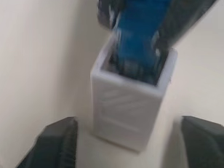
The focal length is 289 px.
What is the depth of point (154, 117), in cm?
8.2
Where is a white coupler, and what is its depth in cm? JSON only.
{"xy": [131, 102], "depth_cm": 8.1}
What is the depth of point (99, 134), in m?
0.099
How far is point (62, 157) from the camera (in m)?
0.079
